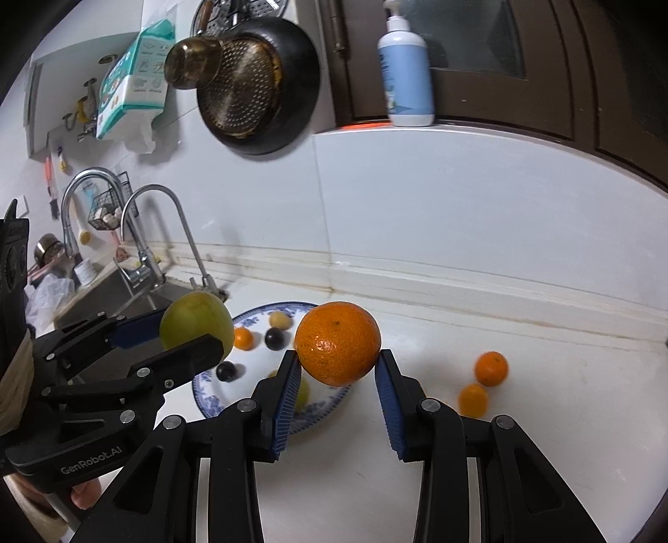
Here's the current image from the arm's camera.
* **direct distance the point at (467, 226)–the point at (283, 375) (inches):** 11.4
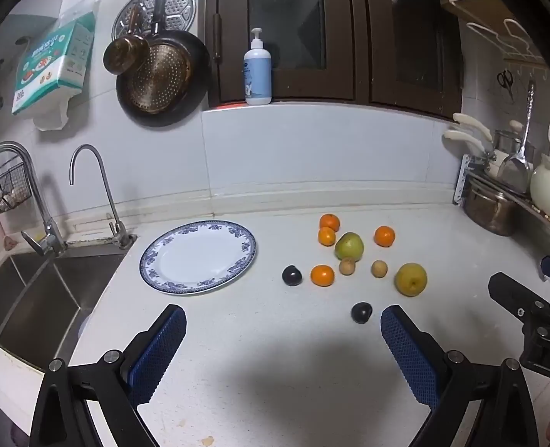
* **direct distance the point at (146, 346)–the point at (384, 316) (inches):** 4.0
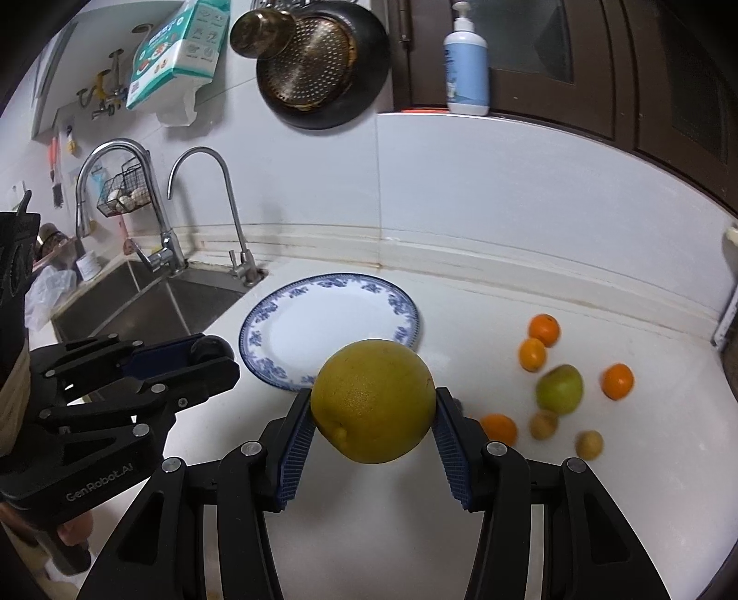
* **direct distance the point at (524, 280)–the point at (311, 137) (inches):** 15.7
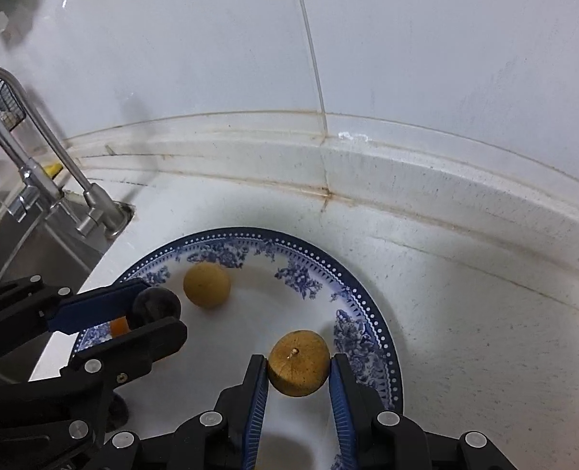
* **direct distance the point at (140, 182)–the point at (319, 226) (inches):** 9.1
